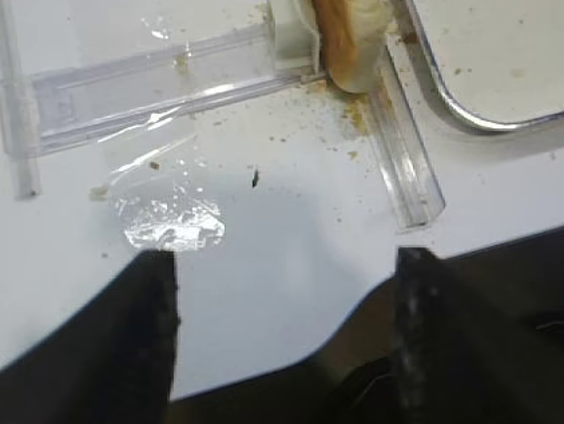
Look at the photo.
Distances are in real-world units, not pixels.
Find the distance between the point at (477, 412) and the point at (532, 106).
25.9 cm.
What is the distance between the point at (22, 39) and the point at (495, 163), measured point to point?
23.9 cm.
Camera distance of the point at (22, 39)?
32.2 cm.
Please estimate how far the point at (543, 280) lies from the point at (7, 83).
103.5 cm.
